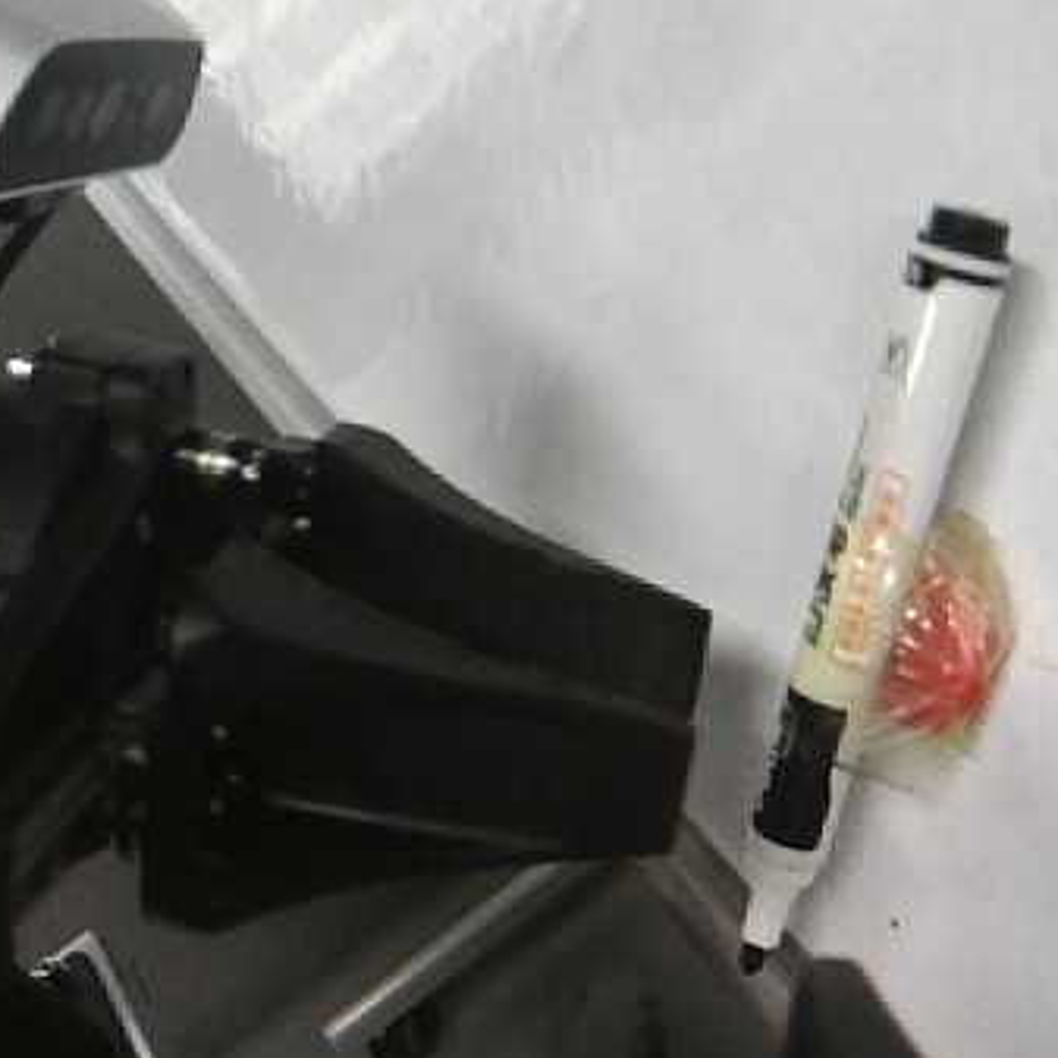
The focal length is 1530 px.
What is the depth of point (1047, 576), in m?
0.255
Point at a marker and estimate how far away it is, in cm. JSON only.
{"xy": [959, 268], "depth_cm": 23.3}
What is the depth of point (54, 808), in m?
0.191
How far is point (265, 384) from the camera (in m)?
0.493
